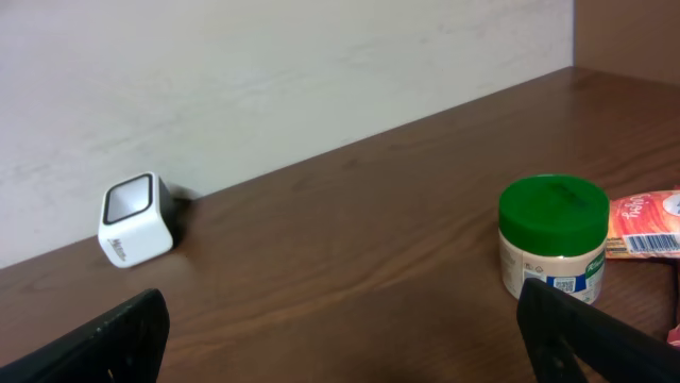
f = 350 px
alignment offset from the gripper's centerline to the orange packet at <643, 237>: 224 millimetres right; 64 millimetres down
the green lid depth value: 221 millimetres
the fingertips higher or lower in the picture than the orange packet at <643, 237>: Lower
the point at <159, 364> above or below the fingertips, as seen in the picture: Below
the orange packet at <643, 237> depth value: 250 millimetres
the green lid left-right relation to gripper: Right
